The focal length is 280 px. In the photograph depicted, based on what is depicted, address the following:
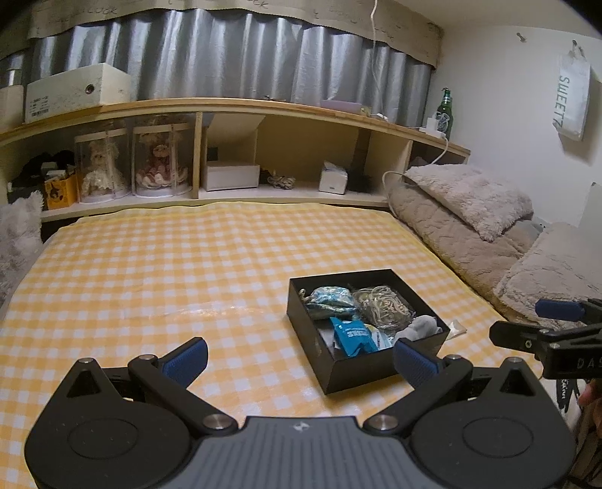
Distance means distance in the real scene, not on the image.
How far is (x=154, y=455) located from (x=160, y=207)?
77.3 cm

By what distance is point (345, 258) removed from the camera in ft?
2.05

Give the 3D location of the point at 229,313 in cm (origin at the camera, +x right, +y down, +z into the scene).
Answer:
(-11.2, 6.4, 43.6)

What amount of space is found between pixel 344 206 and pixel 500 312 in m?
0.59

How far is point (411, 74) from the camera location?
1.00 meters

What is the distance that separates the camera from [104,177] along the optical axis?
63.8cm

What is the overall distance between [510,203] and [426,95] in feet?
2.67

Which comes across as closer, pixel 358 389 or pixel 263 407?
pixel 263 407

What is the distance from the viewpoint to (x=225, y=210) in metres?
0.72

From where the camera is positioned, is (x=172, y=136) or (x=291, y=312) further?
(x=172, y=136)

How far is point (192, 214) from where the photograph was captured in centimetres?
68.6

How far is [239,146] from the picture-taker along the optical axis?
871 millimetres

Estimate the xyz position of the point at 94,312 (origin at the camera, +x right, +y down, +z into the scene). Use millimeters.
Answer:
(-327, 62, 355)

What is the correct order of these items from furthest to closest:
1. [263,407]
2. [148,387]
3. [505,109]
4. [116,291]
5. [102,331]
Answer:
[505,109] > [116,291] > [102,331] > [263,407] > [148,387]

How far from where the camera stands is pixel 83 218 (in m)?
0.59

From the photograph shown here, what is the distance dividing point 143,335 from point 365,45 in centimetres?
129.4

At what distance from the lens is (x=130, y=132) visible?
632mm

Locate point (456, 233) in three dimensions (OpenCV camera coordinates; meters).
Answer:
(0.441, -0.114, 0.694)

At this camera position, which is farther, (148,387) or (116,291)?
(116,291)

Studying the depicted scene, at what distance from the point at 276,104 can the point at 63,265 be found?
647 mm

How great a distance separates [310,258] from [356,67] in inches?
36.82

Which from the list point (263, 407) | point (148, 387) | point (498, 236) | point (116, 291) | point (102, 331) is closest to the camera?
point (148, 387)

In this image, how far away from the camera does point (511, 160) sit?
2.538 ft
